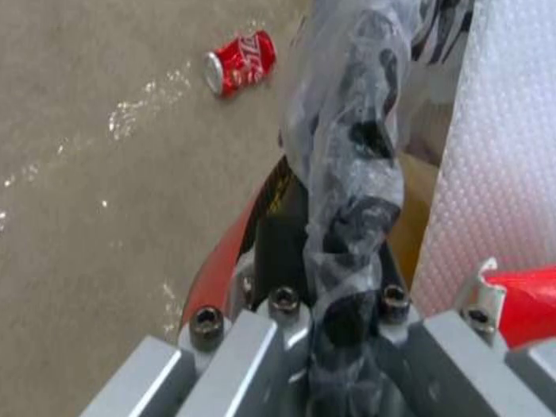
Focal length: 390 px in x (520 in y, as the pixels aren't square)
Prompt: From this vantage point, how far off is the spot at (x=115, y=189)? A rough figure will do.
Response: About 52 centimeters from the camera.

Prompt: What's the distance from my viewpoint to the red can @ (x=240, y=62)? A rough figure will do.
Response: The camera is 65 centimeters from the red can @ (x=240, y=62).

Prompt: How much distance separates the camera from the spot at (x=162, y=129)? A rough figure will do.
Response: Looks like 58 centimeters.

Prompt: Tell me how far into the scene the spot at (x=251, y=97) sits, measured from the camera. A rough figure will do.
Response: The camera is 67 centimeters from the spot at (x=251, y=97).

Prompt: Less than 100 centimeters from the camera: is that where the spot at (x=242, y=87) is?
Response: Yep

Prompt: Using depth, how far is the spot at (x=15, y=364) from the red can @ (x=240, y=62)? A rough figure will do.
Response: Around 45 centimeters, point to point.

